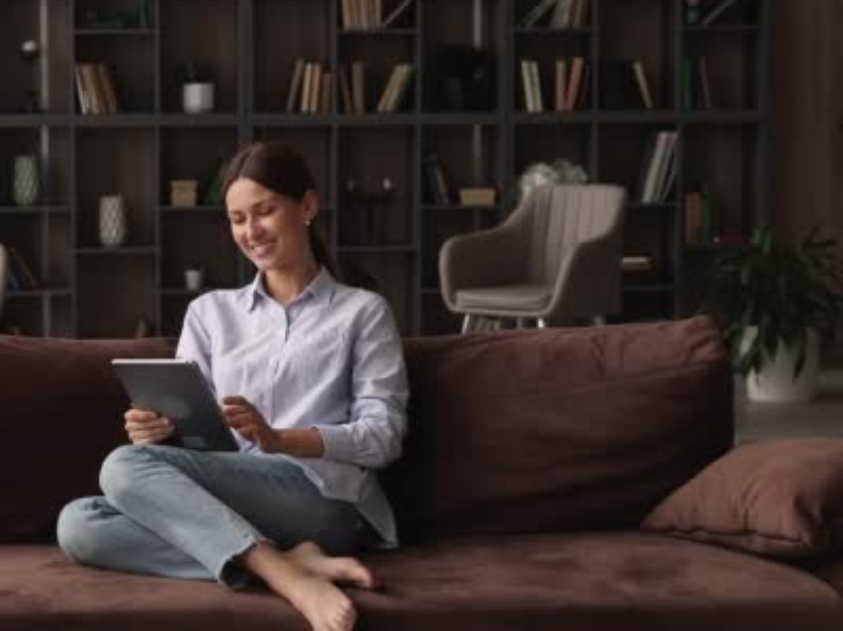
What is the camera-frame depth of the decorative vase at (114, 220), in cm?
835.9
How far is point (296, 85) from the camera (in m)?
8.34
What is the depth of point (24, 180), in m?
8.32
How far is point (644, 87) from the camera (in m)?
8.31
